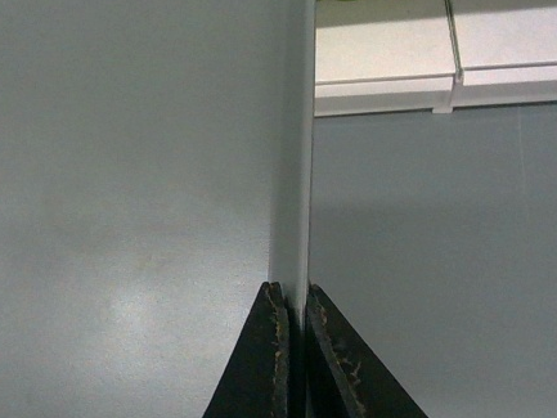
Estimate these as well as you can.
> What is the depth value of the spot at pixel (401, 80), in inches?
Close to 38.6 inches.
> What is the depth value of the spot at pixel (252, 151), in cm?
12.5 centimetres from the camera.
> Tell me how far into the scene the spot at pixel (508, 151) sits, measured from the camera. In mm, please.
The spot at pixel (508, 151) sits about 1025 millimetres away.
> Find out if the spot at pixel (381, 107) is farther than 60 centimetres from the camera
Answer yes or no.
Yes
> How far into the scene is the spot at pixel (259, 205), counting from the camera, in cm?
About 12.3 centimetres.
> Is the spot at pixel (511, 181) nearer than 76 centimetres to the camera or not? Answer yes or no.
No
